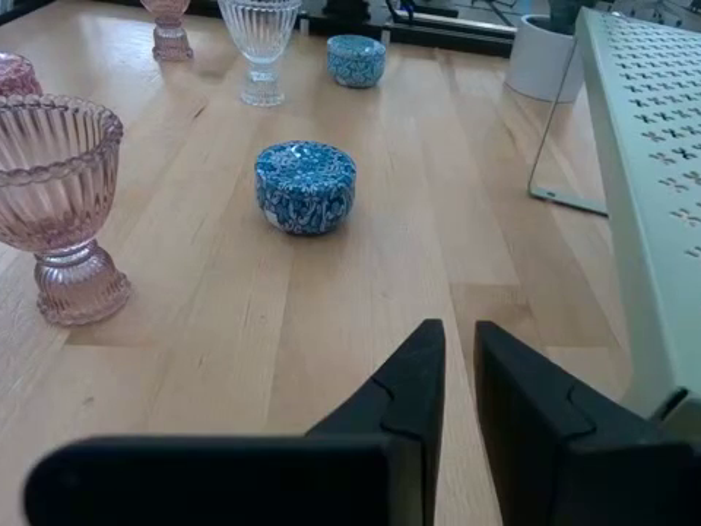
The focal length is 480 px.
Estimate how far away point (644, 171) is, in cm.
12.8
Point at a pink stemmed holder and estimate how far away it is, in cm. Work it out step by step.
Position in the image: (35, 143)
Edge pixels: (34, 96), (46, 317)
Size in the image = sqrt((46 - 34)^2 + (317 - 96)^2) = 221 px
Real size: about 9.9 cm
Distance from the camera = focal length * real size / size in the image = 480 * 9.9 / 221 = 21.5 cm
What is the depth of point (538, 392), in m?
0.071
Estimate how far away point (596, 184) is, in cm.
41.6
